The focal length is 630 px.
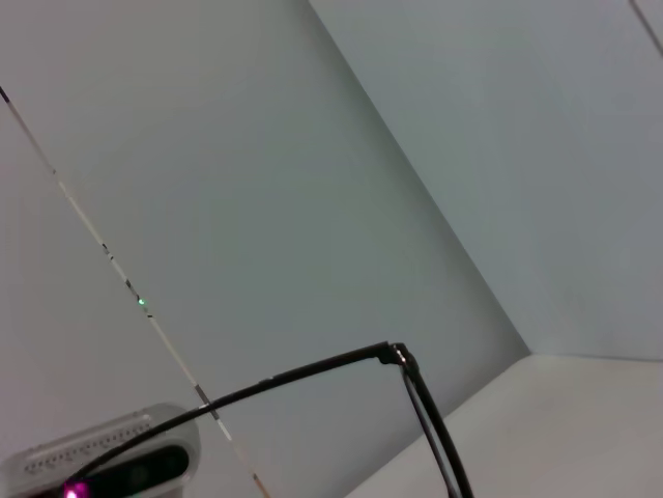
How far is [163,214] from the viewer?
700 millimetres

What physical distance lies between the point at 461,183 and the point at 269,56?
277 millimetres

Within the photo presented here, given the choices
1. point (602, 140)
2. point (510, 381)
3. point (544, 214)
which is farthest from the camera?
point (510, 381)

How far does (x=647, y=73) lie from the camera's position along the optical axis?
466mm

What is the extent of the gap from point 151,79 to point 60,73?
0.307 feet

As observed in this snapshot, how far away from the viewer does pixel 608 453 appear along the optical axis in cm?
55.6

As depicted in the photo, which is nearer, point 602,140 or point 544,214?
point 602,140

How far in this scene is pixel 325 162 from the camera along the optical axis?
772mm

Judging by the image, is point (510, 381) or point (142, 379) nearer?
point (142, 379)

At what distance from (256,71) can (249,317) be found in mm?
294

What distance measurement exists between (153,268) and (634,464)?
19.84 inches

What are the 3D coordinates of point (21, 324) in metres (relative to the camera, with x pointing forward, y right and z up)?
(0.646, -0.323, -0.075)

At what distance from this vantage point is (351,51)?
768 mm

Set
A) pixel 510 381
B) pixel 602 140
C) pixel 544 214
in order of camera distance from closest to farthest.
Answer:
pixel 602 140 < pixel 544 214 < pixel 510 381

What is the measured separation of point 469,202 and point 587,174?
210 millimetres

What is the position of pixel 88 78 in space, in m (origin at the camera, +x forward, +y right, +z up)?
(0.689, -0.272, 0.188)

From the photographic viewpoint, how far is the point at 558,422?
65.6cm

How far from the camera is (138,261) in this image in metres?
0.688

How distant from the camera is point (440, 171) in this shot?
2.551 ft

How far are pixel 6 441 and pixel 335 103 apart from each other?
1.707 feet

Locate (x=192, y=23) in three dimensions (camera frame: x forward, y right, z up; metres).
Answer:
(0.733, -0.170, 0.263)

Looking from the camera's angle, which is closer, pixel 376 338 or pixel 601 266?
pixel 601 266

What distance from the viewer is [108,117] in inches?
27.28
